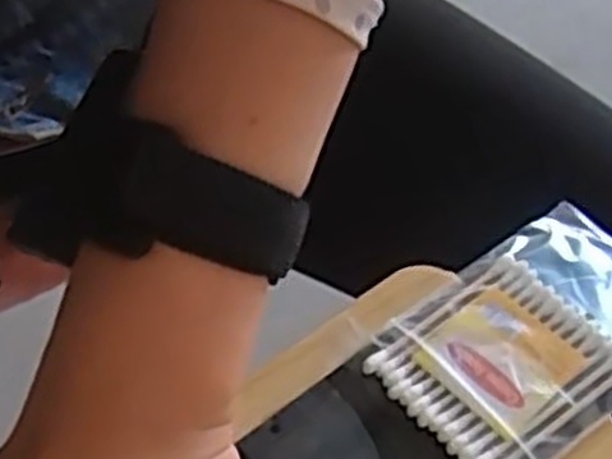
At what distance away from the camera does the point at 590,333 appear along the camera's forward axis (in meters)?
0.324

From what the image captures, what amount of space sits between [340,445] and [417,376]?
0.111ft

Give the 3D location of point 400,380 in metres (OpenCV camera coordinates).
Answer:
(0.030, 0.048, 0.305)

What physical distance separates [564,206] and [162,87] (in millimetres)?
180

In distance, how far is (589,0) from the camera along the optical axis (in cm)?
135.1

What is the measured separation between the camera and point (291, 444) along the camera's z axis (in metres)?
0.290

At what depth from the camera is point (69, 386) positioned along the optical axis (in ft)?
0.810

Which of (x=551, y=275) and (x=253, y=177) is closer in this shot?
(x=253, y=177)

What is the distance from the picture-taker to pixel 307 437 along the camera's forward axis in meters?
0.293

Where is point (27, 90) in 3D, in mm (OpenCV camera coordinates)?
(-105, -53, 354)

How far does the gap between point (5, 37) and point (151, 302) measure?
16.2cm

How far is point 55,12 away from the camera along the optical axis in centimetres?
36.8

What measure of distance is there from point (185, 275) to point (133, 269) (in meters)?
0.014

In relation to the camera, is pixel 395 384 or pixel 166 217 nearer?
pixel 166 217

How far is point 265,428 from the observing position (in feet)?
0.957

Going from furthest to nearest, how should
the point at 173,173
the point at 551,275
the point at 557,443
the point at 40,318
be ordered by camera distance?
the point at 40,318 > the point at 551,275 > the point at 557,443 > the point at 173,173

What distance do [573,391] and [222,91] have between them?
151 millimetres

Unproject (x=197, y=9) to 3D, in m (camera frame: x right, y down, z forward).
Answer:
(-0.028, -0.057, 0.244)

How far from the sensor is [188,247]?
24.3cm

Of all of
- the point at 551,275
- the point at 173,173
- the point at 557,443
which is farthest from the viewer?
the point at 551,275

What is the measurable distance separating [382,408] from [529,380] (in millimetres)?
48

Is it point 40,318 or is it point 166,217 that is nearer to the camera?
point 166,217

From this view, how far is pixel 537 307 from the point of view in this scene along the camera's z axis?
0.328 m
